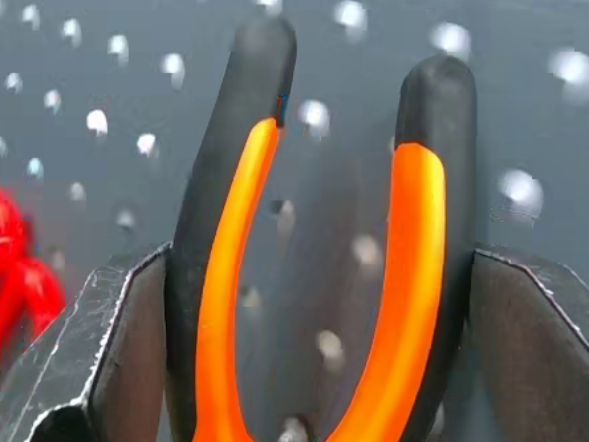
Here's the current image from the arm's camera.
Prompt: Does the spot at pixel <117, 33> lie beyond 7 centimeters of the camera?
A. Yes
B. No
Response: A

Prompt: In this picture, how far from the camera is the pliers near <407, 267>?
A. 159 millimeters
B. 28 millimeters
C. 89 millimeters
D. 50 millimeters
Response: C

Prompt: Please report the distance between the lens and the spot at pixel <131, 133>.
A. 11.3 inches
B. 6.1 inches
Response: B

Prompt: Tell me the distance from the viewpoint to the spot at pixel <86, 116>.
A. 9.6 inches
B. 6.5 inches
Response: B

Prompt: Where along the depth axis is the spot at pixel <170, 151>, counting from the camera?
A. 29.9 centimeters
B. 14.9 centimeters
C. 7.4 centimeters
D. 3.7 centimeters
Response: B

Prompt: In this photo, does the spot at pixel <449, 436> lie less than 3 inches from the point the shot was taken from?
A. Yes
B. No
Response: B

